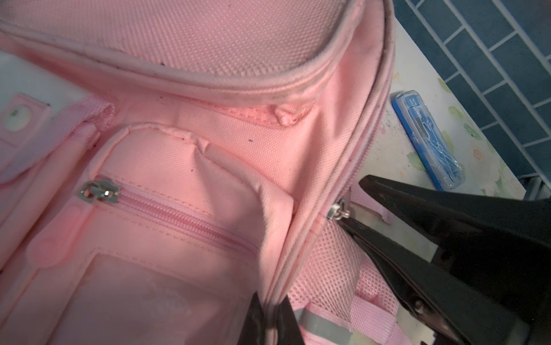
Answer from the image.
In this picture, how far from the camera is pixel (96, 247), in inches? Around 3.4 inches.
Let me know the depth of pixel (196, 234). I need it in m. Looks like 0.092 metres.
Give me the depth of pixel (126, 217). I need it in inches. About 3.5 inches.
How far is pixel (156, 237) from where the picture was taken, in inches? 3.6 inches.
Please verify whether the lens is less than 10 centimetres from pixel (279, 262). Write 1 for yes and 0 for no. 1
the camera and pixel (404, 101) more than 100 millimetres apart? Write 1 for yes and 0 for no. 1
